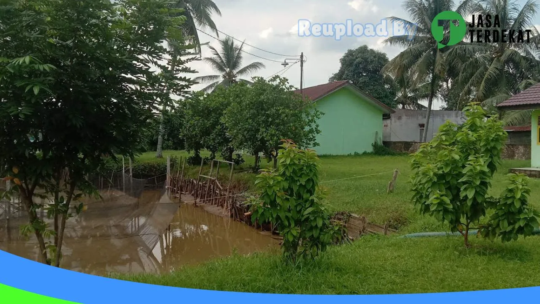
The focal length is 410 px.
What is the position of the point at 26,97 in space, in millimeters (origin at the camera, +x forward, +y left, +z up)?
(3197, 1893, 422)

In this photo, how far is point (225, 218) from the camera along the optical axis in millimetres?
11867

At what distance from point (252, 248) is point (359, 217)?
8.98 feet

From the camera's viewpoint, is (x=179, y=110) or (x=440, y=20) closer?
(x=179, y=110)

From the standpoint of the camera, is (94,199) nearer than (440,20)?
Yes

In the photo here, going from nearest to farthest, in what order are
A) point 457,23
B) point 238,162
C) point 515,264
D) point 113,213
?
1. point 515,264
2. point 113,213
3. point 238,162
4. point 457,23

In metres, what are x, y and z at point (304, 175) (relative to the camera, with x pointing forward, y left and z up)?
(4.21, -0.36, -0.24)

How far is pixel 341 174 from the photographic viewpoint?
14.3 metres

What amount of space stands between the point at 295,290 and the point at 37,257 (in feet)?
16.4

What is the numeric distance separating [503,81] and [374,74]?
31.6 ft

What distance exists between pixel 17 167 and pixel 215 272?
233cm

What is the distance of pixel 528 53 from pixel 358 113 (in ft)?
27.2

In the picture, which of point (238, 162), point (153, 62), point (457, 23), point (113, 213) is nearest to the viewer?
point (153, 62)

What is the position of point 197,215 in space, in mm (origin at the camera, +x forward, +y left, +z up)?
(12742, 2257, -1982)

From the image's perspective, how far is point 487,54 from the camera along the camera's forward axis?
19328 mm

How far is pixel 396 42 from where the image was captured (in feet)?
70.5

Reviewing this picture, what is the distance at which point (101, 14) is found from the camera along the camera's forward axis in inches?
141

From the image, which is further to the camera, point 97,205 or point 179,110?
point 97,205

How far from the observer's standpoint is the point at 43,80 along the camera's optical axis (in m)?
3.18

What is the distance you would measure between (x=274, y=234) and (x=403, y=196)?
3.21 m

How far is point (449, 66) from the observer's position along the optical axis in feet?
67.1

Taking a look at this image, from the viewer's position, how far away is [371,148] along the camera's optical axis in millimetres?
23359

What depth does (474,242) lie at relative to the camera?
5.80m
